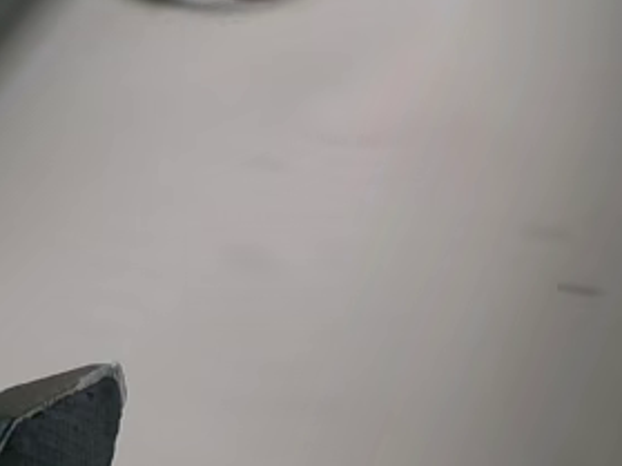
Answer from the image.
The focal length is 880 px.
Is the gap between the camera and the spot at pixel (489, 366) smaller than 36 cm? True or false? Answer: True
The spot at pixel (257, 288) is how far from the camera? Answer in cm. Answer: 16.4 cm
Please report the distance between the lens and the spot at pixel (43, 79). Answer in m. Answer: 0.215 m
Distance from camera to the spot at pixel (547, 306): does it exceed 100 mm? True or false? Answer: True
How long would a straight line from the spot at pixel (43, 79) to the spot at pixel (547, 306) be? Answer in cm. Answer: 13.2 cm
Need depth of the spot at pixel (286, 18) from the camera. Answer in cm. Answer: 21.2 cm
